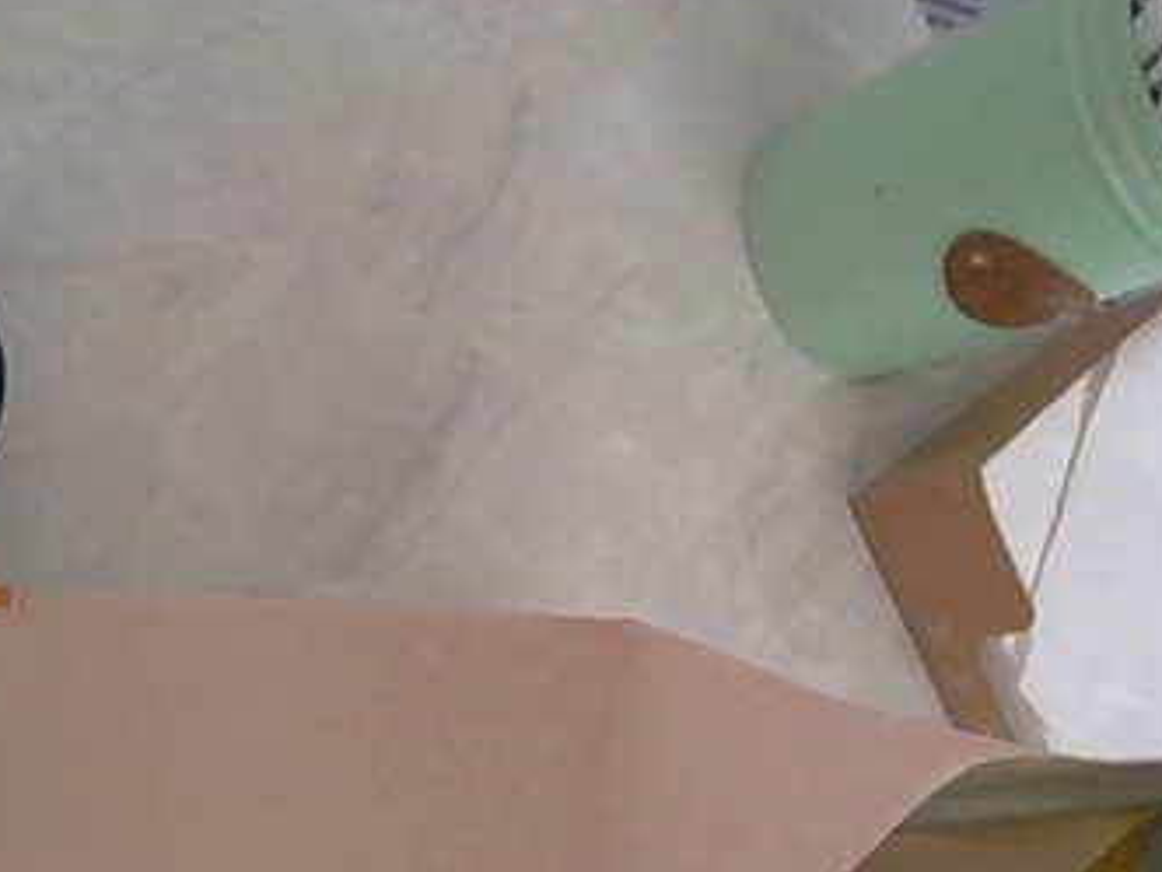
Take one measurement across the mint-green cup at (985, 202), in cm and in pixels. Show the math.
True size ≈ 10.0 cm
Endpoints: (924, 44), (1032, 325)
Apparent size = sqrt((1032 - 924)^2 + (325 - 44)^2) = 301 px
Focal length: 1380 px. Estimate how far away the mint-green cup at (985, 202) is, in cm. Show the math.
Distance from the camera = focal length * true size / apparent size = 1380 * 10.0 / 301 = 45.8 cm
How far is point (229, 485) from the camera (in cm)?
37.0
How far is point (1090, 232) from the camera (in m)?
0.420
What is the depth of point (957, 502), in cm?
48.8
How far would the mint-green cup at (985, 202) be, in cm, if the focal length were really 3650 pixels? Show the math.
Distance from the camera = focal length * true size / apparent size = 3650 * 10.0 / 301 = 121.3 cm
